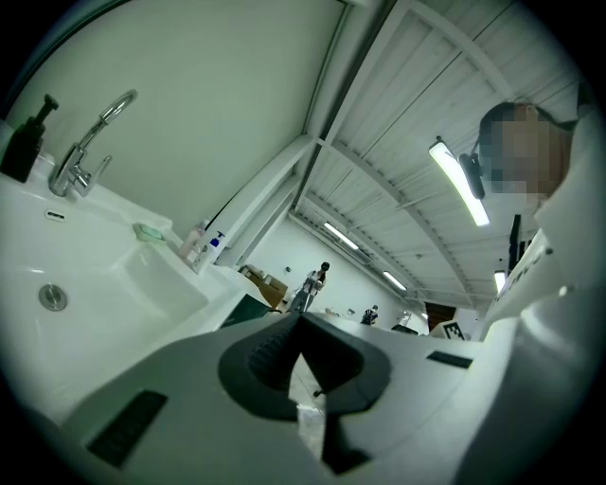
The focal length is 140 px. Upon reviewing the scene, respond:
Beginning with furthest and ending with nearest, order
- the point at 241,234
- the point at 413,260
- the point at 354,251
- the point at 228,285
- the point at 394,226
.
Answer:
1. the point at 354,251
2. the point at 413,260
3. the point at 394,226
4. the point at 241,234
5. the point at 228,285

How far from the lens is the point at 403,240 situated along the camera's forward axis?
2782mm

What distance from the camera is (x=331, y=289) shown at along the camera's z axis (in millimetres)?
4323

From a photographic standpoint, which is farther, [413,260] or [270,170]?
[413,260]

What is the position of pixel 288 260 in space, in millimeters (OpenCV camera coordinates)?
(-371, 537, 4273)

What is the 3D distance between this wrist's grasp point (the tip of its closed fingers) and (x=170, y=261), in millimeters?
491

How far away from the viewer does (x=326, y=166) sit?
2.41 meters

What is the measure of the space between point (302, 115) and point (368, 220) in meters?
2.47

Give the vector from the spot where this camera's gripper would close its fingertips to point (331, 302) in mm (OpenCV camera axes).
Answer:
(980, 1829, 4159)

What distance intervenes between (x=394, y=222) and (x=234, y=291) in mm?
2998

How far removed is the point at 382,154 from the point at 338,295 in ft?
12.95

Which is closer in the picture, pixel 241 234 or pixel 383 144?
pixel 383 144

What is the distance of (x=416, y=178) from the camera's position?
1.56 m

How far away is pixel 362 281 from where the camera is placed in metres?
4.50

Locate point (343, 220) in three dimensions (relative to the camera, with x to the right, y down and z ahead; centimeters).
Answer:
(106.6, -57.7, 346.5)

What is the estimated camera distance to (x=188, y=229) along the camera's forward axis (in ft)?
3.37

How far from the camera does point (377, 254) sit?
355.8 centimetres

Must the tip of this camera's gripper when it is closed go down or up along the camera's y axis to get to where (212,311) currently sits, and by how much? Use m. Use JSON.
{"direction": "down", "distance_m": 0.106}

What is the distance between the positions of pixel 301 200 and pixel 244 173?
7.914 feet

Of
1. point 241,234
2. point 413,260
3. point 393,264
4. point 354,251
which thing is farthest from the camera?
point 354,251

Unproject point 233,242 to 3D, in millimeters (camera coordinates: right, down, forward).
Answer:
(-1073, -19, 2158)

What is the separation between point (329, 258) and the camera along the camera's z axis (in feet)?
14.77

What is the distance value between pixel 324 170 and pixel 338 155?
0.71 meters

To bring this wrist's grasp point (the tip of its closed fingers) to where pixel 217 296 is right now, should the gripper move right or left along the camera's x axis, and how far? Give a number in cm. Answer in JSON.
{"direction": "left", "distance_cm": 26.3}

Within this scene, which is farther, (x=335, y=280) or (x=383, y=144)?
(x=335, y=280)

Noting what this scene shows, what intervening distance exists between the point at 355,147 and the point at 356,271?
12.304ft

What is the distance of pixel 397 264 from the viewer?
3619 millimetres
